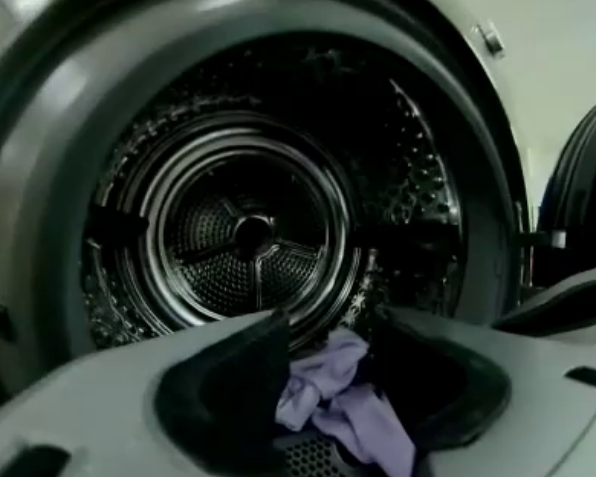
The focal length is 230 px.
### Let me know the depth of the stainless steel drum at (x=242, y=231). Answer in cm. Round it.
56 centimetres

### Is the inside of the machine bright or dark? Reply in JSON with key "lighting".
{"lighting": "dark"}

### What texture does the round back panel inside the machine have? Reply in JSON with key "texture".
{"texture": "perforated"}

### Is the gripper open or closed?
Partly closed, around the cloth

